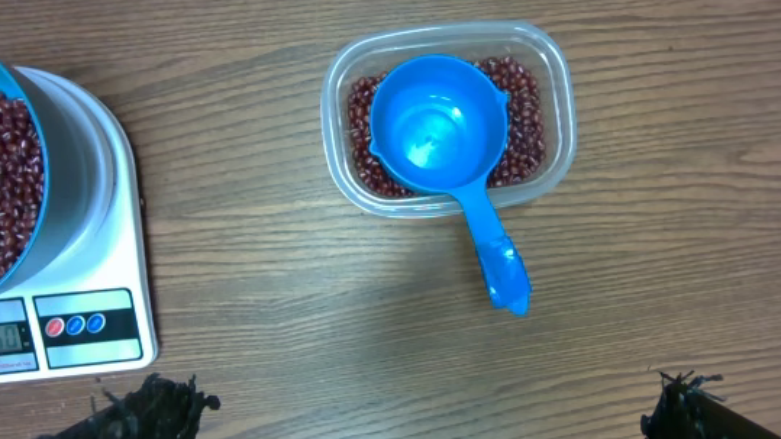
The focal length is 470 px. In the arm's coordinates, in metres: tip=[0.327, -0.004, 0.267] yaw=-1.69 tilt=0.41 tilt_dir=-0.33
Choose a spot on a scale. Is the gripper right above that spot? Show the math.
Scale: pixel (65, 326)
Where the gripper would land: (397, 270)
Gap right in the image ≈ -0.239 m
Gap up in the image ≈ -0.040 m
Image right, in the arm's axes = (cos(yaw), sin(yaw)) = (cos(-1.69), sin(-1.69)) = (-0.119, -0.993)
Image up, in the arm's axes = (-sin(yaw), cos(yaw)) = (0.993, -0.119)
Move = gap right * image right + gap up * image up = -0.239 * (-0.119, -0.993) + (-0.040) * (0.993, -0.119) = (-0.011, 0.242) m
Goal = tip + move = (0.327, -0.004) + (-0.011, 0.242) = (0.316, 0.238) m
Distance to move = sqrt((-0.011)^2 + 0.242^2) = 0.242 m
Lined up (within 0.02 m)? 0.242 >= 0.02, so no
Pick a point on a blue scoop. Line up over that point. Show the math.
Blue scoop: pixel (439, 116)
Where the gripper would land: (397, 270)
Gap right in the image ≈ 0.029 m
Gap up in the image ≈ 0.114 m
Image right, in the arm's axes = (cos(yaw), sin(yaw)) = (cos(-1.69), sin(-1.69)) = (-0.119, -0.993)
Image up, in the arm's axes = (-sin(yaw), cos(yaw)) = (0.993, -0.119)
Move = gap right * image right + gap up * image up = 0.029 * (-0.119, -0.993) + 0.114 * (0.993, -0.119) = (0.110, -0.042) m
Goal = tip + move = (0.327, -0.004) + (0.110, -0.042) = (0.437, -0.046) m
Distance to move = sqrt(0.110^2 + (-0.042)^2) = 0.118 m
Lined up already (within 0.02 m)? 0.118 >= 0.02, so no
